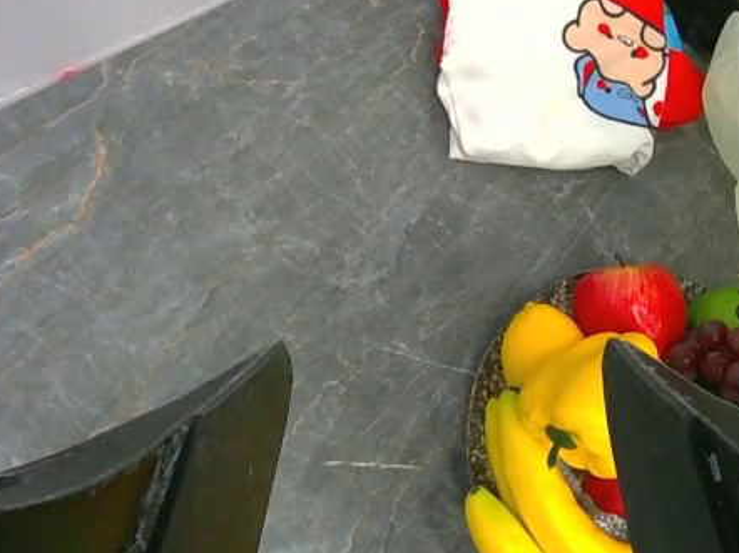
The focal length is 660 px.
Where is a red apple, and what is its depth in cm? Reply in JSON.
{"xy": [619, 298], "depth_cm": 45.1}
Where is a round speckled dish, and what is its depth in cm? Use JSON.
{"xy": [489, 383], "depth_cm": 48.1}
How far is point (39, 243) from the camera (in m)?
0.480
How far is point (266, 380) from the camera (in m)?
0.129
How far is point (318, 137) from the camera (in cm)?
53.6
